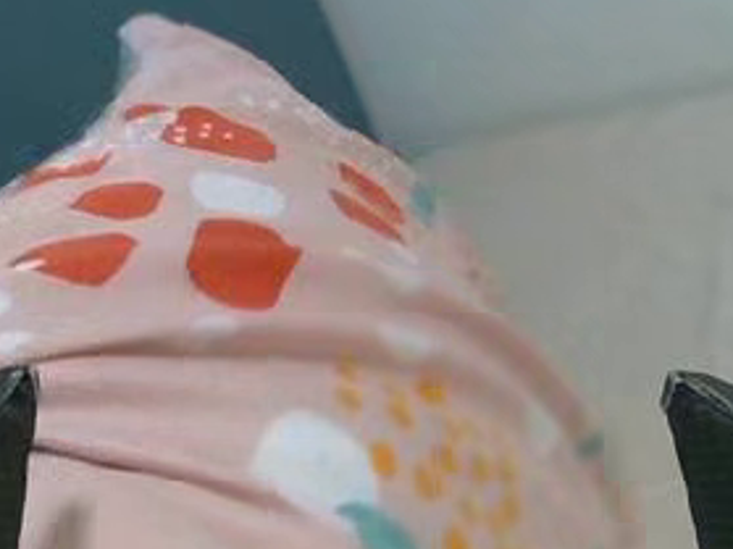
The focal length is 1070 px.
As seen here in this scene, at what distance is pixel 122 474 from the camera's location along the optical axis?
0.543 ft

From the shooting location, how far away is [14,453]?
4.06 inches

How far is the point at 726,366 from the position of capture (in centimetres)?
75.8

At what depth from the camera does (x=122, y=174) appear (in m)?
0.276

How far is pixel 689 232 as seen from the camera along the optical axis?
86.4 centimetres

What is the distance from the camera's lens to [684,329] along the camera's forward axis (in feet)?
2.643

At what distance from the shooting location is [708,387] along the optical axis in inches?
4.45

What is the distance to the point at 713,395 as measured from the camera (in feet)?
0.362

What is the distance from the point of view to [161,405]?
0.630 feet
